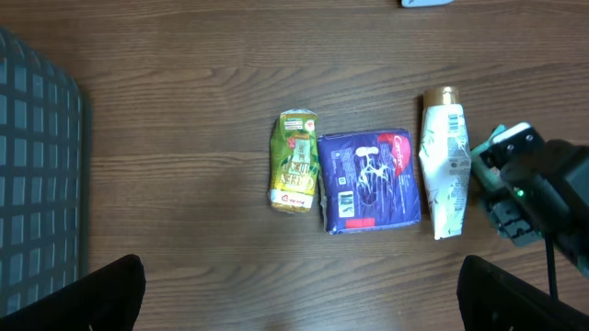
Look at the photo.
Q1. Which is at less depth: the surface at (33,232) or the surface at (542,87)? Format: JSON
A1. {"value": "surface at (33,232)"}

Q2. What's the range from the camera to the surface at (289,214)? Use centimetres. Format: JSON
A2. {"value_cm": 43.0}

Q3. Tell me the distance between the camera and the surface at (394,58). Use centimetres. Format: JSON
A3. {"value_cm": 45.0}

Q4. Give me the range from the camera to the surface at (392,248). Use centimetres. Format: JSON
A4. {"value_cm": 43.6}

